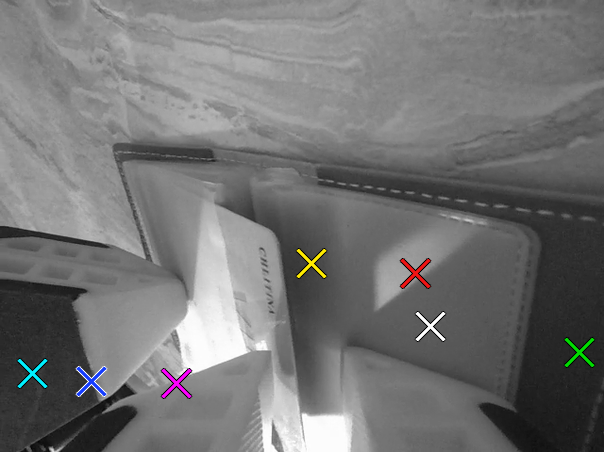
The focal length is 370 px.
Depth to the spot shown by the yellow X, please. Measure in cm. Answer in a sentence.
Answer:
I'd estimate 9.0 centimeters.
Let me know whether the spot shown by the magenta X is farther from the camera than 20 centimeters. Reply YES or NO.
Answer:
NO.
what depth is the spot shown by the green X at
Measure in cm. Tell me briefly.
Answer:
5.9 centimeters or so.
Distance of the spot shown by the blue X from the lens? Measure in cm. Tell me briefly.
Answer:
About 10.9 centimeters from the camera.
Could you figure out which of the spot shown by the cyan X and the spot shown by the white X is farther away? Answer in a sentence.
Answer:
My answer is the spot shown by the cyan X.
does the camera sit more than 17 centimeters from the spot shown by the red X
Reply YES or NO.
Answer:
NO.
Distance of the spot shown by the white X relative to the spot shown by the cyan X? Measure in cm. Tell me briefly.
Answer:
Around 10.8 centimeters, point to point.
